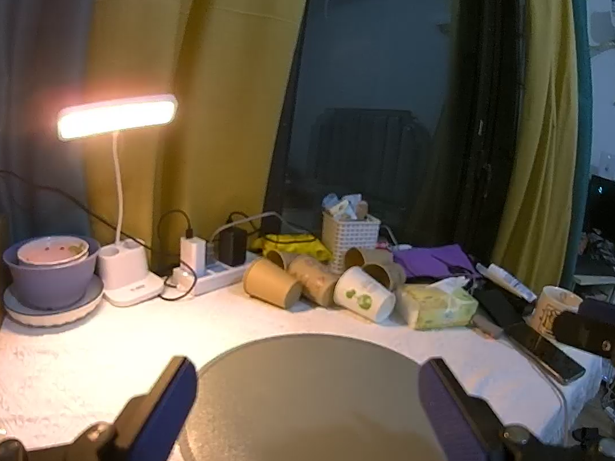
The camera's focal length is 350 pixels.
wondering how long the paper cup at (359,293) is
Give it in centimetres. Roughly is fine.
10 centimeters.
gripper aperture needed for the paper cup at (359,293)? Give it in centimetres. Roughly is fine.
6 centimeters.
Range to the paper cup at (359,293)? Give it in centimetres. Roughly is fine.
55 centimeters.
